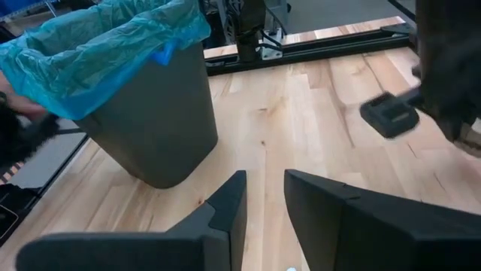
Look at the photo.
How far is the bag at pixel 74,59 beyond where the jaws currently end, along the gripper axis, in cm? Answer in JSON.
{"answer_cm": 12.8}
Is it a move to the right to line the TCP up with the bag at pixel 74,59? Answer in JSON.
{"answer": false}
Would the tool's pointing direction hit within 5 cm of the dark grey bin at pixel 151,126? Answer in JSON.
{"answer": false}
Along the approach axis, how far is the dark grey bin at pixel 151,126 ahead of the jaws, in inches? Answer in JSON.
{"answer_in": 7.7}
